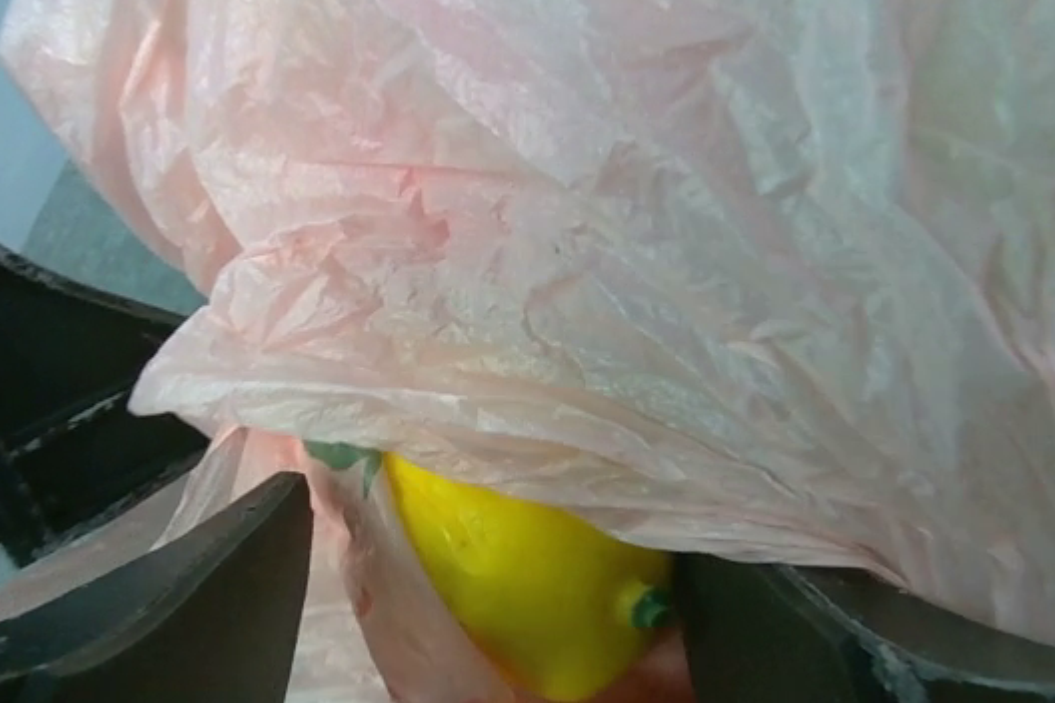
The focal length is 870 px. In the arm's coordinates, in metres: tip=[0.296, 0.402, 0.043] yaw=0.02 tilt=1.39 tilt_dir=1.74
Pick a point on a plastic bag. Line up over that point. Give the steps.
Plastic bag: pixel (852, 208)
Where the gripper would land: (488, 489)
Error right in the picture: about 0.069 m
Error up in the picture: about 0.019 m
Picture right, in the arm's axes = (cos(yaw), sin(yaw)) = (cos(0.02), sin(0.02)) = (1.000, 0.020)
Picture up, in the arm's axes = (-sin(yaw), cos(yaw)) = (-0.020, 1.000)
Move = error right * picture right + error up * picture up = 0.069 * (1.000, 0.020) + 0.019 * (-0.020, 1.000) = (0.069, 0.020) m
New position = tip + move = (0.296, 0.402) + (0.069, 0.020) = (0.365, 0.422) m
Distance to move = sqrt(0.069^2 + 0.020^2) = 0.072 m
Lined up already (within 0.02 m)? 0.072 >= 0.02, so no
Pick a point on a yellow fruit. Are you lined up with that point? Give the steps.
Yellow fruit: pixel (534, 590)
Where the gripper would land: (488, 489)
Error right in the picture: about 0.017 m
Error up in the picture: about -0.021 m
Picture right, in the arm's axes = (cos(yaw), sin(yaw)) = (cos(0.02), sin(0.02)) = (1.000, 0.020)
Picture up, in the arm's axes = (-sin(yaw), cos(yaw)) = (-0.020, 1.000)
Move = error right * picture right + error up * picture up = 0.017 * (1.000, 0.020) + (-0.021) * (-0.020, 1.000) = (0.017, -0.021) m
New position = tip + move = (0.296, 0.402) + (0.017, -0.021) = (0.313, 0.381) m
Distance to move = sqrt(0.017^2 + (-0.021)^2) = 0.027 m
Lined up (within 0.02 m)? 0.027 >= 0.02, so no
